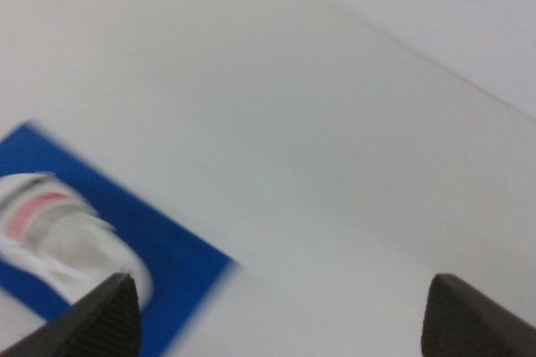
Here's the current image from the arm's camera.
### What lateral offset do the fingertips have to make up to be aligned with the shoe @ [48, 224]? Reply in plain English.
Seen from the wrist camera, the shoe @ [48, 224] is offset from the fingertips by 14.4 cm left.

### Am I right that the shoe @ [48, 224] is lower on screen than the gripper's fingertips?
No.

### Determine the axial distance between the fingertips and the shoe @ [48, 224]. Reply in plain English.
Moving straight along its axis, the tool tip reaches the level of the shoe @ [48, 224] after 18.0 cm.

